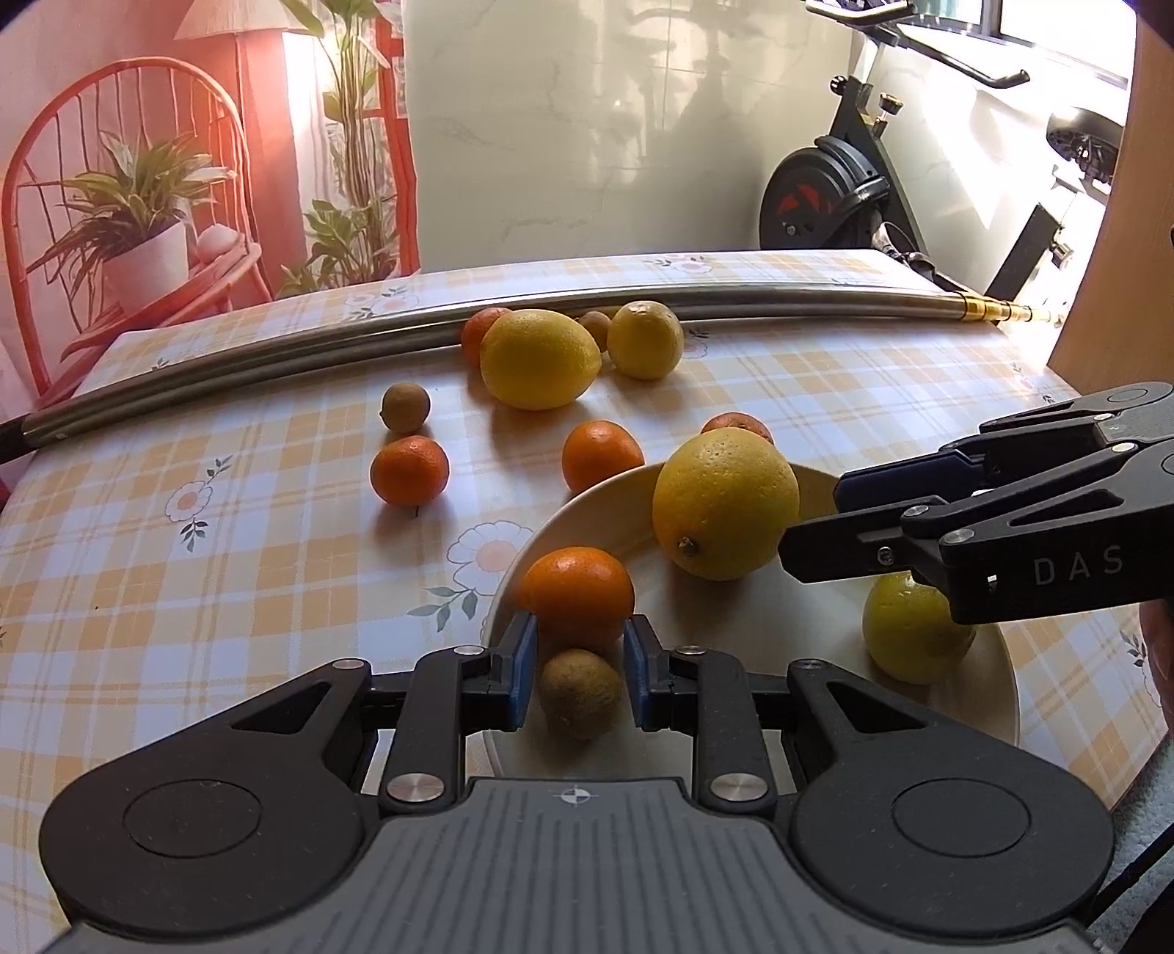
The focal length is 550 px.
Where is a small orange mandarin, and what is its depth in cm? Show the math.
Pixel: (578, 595)
Edges: (551, 632), (609, 554)
Size in pixels = √((609 − 551)² + (632 − 554)²) = 97 px
Physical size ≈ 3.2 cm
Depth = focal length × physical size / size in pixels = 550 × 3.2 / 97 = 18.1 cm
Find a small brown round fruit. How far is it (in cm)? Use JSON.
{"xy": [580, 694], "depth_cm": 15.4}
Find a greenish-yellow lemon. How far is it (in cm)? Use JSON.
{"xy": [910, 632], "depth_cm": 16.0}
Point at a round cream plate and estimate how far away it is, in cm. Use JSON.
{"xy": [771, 661], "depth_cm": 18.8}
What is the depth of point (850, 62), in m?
1.10
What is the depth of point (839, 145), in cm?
96.7
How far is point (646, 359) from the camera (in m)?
0.31
